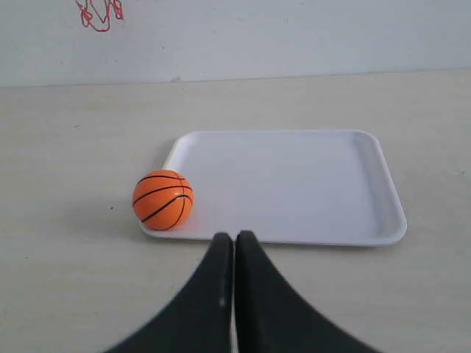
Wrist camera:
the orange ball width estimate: 6 cm.
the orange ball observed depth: 34 cm.
